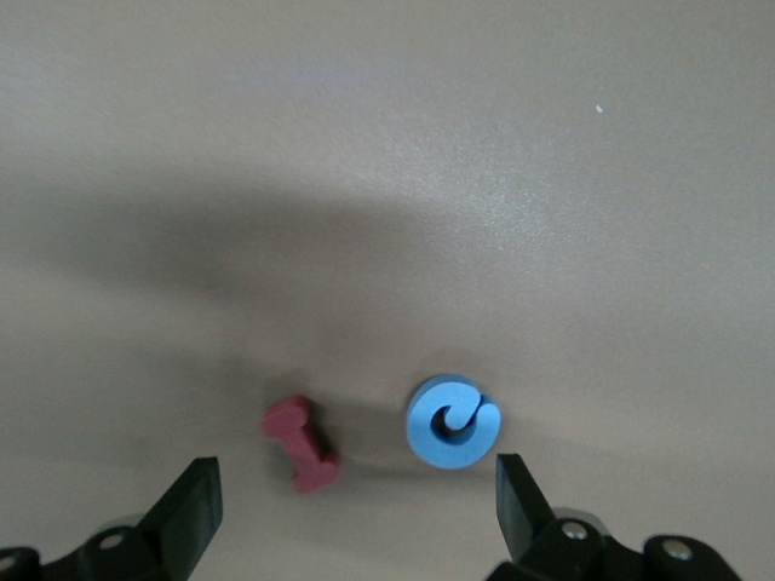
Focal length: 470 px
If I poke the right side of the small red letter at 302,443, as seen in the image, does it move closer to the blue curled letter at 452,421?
no
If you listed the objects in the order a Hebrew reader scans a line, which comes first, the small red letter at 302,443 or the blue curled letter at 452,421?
the blue curled letter
